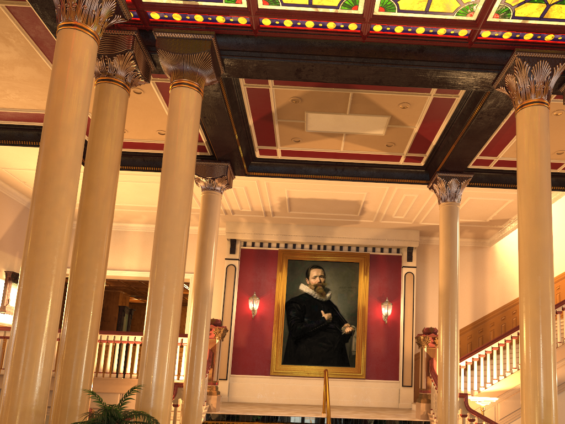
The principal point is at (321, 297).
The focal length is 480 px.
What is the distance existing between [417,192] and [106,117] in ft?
22.8

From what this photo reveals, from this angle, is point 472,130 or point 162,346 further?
point 472,130

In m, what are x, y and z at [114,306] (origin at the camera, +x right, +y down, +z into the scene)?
(-6.62, 0.29, 15.44)

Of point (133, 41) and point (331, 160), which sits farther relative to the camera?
point (331, 160)

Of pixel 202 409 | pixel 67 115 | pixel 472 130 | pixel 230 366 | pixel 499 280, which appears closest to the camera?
pixel 67 115

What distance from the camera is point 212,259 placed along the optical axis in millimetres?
8257

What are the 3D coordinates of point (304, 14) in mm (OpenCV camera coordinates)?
(-212, -3096, 5254)

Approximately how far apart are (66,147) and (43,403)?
2229 millimetres

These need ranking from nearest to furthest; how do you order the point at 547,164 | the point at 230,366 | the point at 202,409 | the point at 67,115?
1. the point at 67,115
2. the point at 547,164
3. the point at 202,409
4. the point at 230,366

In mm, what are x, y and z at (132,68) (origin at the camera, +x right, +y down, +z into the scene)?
(-2124, -2545, 5340)

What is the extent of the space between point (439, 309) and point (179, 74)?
546 centimetres

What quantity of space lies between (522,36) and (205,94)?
394cm

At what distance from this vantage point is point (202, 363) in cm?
796

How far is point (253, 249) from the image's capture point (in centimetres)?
1330

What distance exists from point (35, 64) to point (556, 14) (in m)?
6.44

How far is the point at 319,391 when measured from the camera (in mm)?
12713

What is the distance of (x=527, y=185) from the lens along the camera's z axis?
17.2ft

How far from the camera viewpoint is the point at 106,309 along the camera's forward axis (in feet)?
50.6

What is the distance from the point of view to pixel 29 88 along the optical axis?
22.7 feet

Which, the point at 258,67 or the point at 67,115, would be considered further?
the point at 258,67

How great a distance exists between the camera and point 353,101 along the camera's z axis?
6.95 meters

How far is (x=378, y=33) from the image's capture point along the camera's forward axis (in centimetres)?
553

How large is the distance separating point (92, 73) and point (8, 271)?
332 inches
